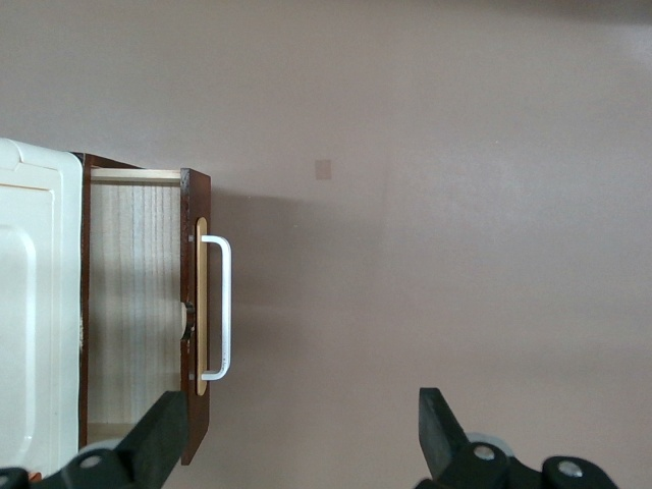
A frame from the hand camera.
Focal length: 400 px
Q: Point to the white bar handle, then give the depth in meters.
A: 226,309, 0.46m
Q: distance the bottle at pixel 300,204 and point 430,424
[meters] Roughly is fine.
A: not in frame
